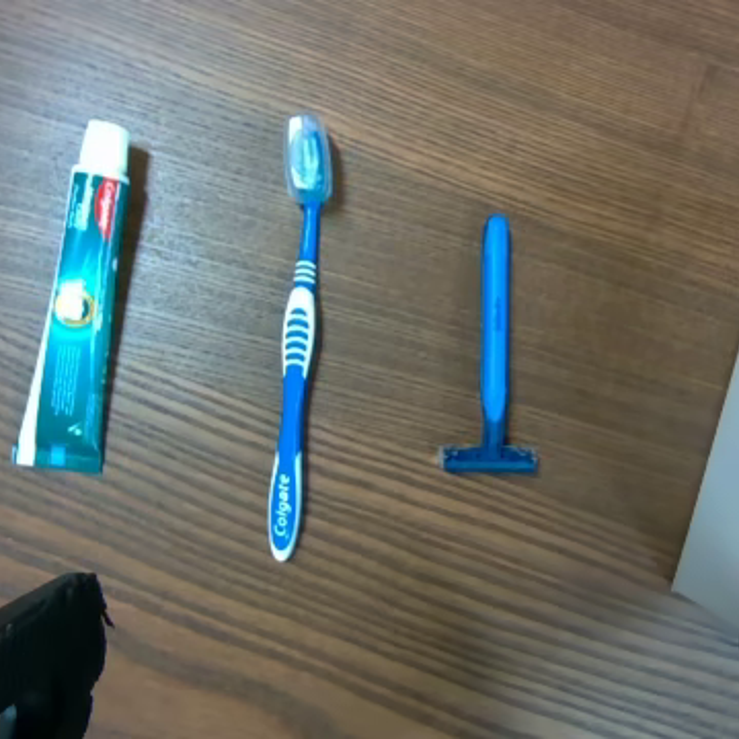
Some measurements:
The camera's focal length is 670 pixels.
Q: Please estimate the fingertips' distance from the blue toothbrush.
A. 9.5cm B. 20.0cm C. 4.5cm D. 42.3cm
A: B
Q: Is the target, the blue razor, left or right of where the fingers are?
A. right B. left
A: A
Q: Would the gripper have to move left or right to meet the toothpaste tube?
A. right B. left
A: B
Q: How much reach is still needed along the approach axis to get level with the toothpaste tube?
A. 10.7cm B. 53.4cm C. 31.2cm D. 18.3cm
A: D
